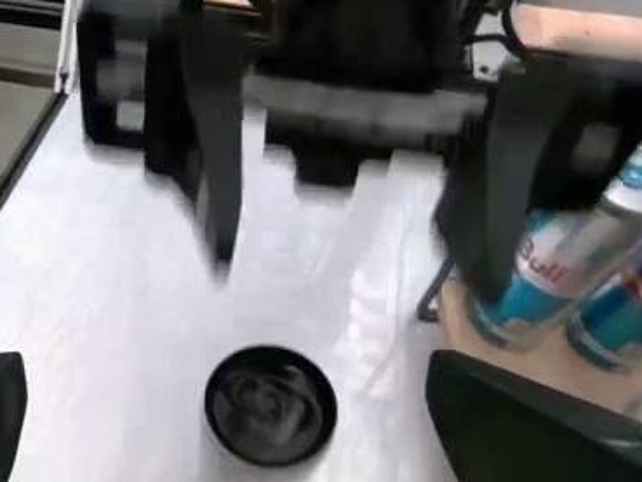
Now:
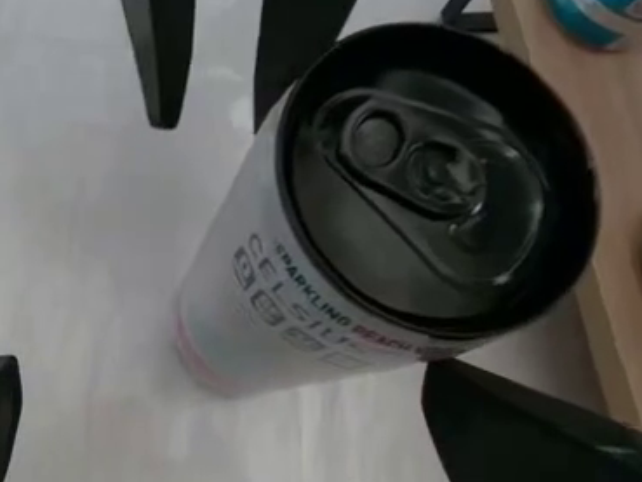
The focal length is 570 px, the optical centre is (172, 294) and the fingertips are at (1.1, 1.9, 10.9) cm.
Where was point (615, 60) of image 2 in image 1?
[511, 354]
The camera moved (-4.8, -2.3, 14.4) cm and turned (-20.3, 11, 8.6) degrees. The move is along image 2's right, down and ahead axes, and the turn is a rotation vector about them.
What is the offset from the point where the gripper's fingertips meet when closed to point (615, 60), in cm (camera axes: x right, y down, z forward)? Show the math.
In image 1: (511, 354)
Lens distortion: small
With the camera's turn undone = (511, 354) rotated by (20.3, -11, -8.6) degrees = (376, 111)
Disparity in x = 376 - 615 = -239 px
Pixels from centre = 376 - 172 = 204 px
Depth = (focal length · move right - pixels from centre · move ahead) / disparity = (570 · (-4.8) - 204 · 14.4) / (-239) = (-2736 - 2937.6) / (-239) = -5673.6 / (-239) = 23.7 cm
Right of the camera ≈ 18.7 cm
Down from the camera ≈ -10.0 cm
From the fingertips = (right, down, depth) - fingertips = (18.7, -10.0, 23.7) - (1.1, 1.9, 10.9) = (17.6, -11.9, 12.8) cm
Between the fingers? no
